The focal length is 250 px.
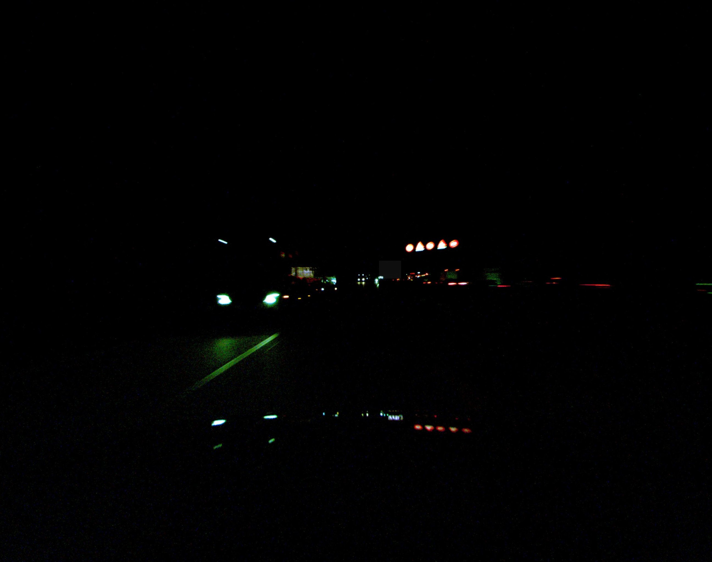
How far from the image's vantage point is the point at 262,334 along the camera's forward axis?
811 cm

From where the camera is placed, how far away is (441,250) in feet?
141

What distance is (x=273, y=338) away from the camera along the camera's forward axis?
7465 mm

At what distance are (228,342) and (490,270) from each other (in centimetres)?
2955

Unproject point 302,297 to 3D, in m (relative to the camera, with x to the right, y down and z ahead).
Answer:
(-2.85, 0.70, 13.10)

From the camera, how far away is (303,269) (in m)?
13.3

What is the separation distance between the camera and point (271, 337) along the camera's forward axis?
767 cm

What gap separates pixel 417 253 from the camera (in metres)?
43.6

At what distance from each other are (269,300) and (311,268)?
6005 mm

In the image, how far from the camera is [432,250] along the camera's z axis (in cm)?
4348

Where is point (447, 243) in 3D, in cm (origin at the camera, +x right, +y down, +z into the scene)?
(1535, -679, 4259)

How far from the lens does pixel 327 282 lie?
21.6 meters

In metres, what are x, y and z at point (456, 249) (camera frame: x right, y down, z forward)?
(17.03, -5.96, 43.10)

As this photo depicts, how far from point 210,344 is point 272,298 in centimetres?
292

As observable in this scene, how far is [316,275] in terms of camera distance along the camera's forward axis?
1666 centimetres

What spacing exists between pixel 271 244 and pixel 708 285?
471 inches
